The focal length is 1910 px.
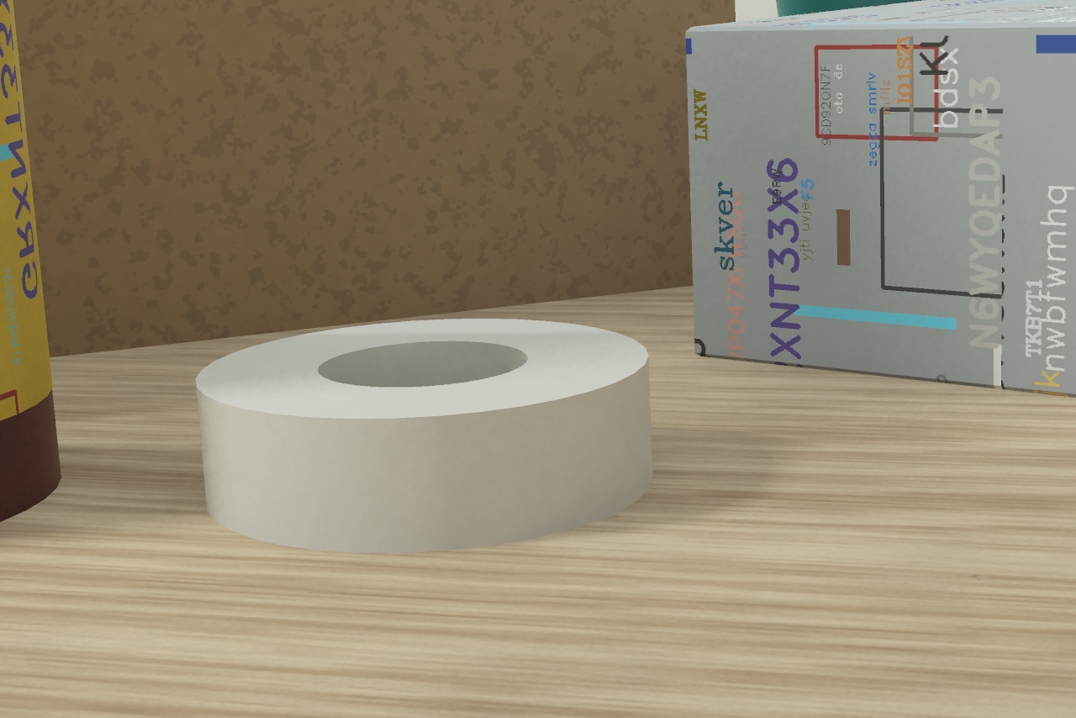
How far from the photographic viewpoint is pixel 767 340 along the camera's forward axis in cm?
36.3

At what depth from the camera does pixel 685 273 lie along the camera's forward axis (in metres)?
0.449

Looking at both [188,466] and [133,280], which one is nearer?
[188,466]

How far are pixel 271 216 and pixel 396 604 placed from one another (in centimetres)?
18.8

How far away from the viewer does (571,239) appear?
0.437m

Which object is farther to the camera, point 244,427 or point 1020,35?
point 1020,35

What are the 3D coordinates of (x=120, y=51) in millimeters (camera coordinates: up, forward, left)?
(64, 396, 87)

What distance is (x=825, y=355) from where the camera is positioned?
0.356m

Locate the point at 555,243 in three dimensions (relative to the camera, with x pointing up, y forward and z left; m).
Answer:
(0.026, 0.436, -0.004)

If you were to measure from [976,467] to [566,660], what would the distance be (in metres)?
0.096

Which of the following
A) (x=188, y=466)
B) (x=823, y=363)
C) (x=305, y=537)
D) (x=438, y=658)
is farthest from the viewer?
(x=823, y=363)

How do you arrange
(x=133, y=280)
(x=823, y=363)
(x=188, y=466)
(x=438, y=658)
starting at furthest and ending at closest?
(x=133, y=280) > (x=823, y=363) > (x=188, y=466) > (x=438, y=658)

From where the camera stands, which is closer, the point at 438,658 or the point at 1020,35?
the point at 438,658

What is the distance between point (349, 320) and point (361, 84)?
5.2cm

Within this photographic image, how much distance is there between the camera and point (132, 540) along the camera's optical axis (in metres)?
0.272

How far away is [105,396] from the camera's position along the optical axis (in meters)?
0.364

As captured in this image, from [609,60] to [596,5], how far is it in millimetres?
13

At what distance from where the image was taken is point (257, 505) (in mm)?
268

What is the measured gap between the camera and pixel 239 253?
1.351ft

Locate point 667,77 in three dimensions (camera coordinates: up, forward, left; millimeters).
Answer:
(65, 438, -30)

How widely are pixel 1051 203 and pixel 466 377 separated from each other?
0.104 metres

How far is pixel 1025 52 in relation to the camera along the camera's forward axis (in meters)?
0.320

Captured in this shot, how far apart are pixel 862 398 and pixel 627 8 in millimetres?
135
